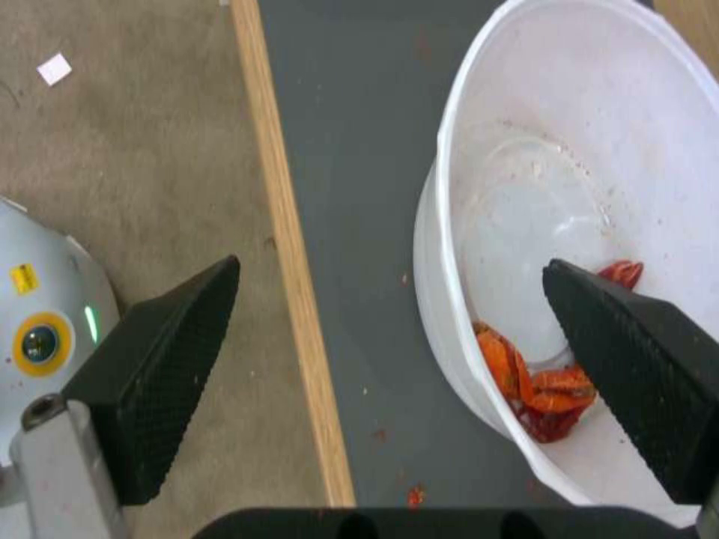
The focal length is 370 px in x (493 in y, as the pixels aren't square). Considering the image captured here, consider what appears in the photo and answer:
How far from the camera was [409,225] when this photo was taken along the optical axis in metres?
0.27

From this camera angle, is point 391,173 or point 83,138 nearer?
point 391,173

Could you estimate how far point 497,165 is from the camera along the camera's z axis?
0.951 ft

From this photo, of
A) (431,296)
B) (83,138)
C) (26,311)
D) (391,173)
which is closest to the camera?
(431,296)

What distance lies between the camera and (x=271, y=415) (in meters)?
0.99

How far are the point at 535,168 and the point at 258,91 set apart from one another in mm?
224

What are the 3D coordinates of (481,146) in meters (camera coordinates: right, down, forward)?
(0.095, -0.071, 0.282)

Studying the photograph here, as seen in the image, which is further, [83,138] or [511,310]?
[83,138]

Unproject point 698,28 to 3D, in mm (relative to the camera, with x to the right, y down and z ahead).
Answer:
(365, -194, 389)

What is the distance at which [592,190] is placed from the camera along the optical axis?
293 mm

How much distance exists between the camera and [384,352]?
256mm

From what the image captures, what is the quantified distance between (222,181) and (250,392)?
0.45m

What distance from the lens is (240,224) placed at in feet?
3.38

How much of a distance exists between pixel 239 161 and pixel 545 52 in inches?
37.33

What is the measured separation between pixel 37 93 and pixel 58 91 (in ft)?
0.15

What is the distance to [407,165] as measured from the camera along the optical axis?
0.27 metres

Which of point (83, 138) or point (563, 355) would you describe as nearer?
point (563, 355)

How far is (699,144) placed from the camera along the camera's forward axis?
24.2cm

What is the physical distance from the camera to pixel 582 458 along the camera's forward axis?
23.8 centimetres

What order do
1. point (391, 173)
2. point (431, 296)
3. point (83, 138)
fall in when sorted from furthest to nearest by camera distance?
point (83, 138)
point (391, 173)
point (431, 296)

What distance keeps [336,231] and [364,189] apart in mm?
32

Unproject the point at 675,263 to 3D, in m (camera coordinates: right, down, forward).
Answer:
(0.231, -0.002, 0.262)
